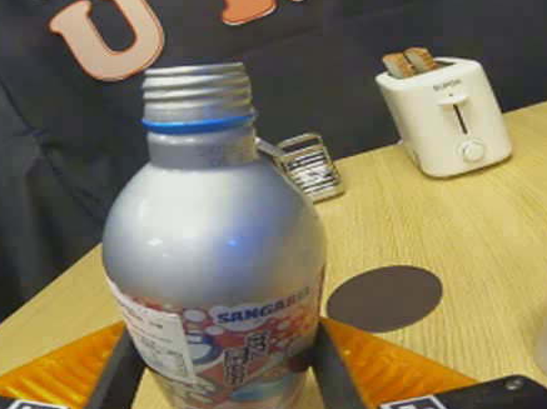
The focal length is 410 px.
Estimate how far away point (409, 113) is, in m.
0.498
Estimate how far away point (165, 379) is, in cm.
12.2
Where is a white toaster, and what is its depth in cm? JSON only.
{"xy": [447, 116], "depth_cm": 46.2}
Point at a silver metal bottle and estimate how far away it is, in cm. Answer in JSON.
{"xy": [213, 254], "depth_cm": 9.6}
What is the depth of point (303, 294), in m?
0.107
